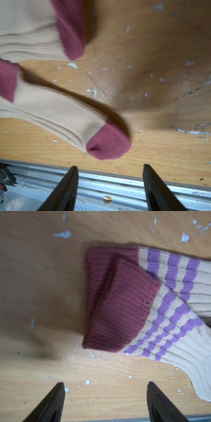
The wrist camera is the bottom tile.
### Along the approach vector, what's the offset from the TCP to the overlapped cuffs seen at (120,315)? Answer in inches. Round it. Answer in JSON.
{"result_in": 1}

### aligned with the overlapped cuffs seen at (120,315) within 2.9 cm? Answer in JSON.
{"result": false}

